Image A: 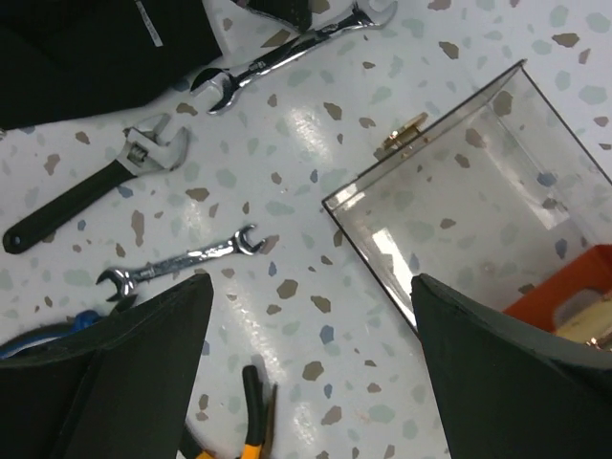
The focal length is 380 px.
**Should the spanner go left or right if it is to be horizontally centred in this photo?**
right

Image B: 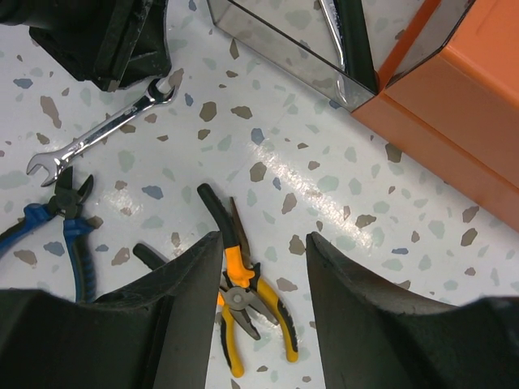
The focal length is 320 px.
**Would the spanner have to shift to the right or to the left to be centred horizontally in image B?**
right

